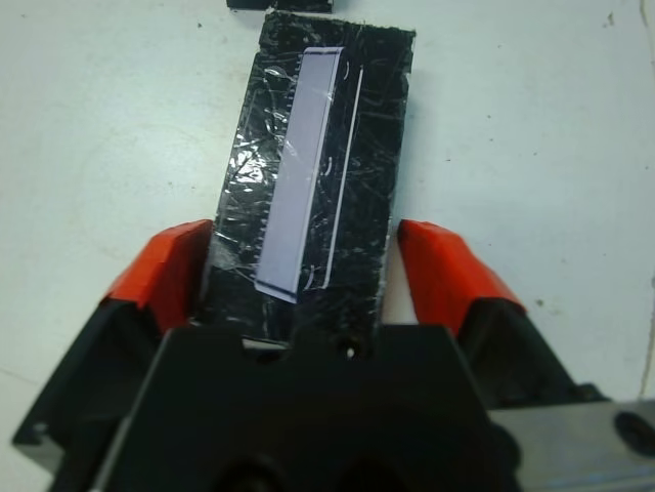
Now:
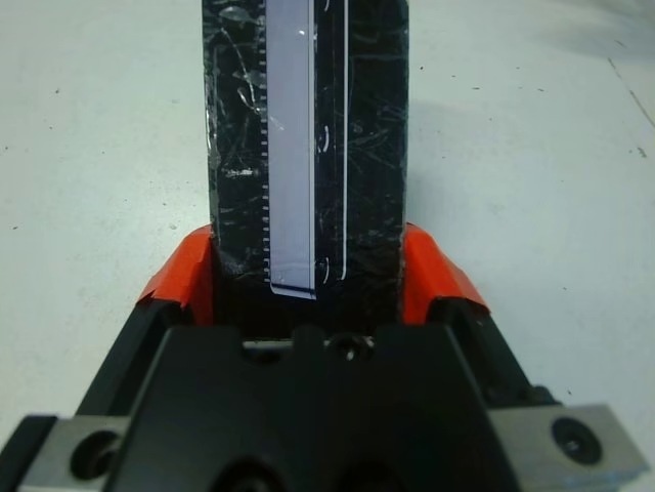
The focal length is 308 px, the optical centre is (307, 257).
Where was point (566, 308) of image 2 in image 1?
[531, 73]
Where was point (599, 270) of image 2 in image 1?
[565, 49]
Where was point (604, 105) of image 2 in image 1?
out of view
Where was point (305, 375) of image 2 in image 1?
on the gripper
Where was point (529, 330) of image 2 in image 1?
[496, 87]
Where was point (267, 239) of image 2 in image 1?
moved
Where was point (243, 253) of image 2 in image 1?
moved
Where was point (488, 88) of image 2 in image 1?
out of view
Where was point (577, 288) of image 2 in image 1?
[543, 60]
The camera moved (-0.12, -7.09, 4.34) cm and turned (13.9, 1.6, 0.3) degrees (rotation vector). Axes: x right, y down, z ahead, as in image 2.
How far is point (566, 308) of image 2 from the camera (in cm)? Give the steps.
Match in image 1: (531, 73)
Lens distortion: small
With the camera's turn undone = (531, 73) rotated by (-13.9, -1.6, -0.3) degrees = (496, 164)
Shift in y = 164 − 308 = -144 px
Pixels from centre = 164 − 257 = -93 px
Depth = (focal length × move down − pixels from centre × move ahead) / shift = (308 × (-7.09) − (-93) × 4.34) / (-144) = (-2183.72 − (-403.62)) / (-144) = -1780.1 / (-144) = 12.4 cm
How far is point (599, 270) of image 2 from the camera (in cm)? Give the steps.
Match in image 1: (565, 49)
Lens distortion: too large to triangulate
Depth by eye ≈ 13.0 cm
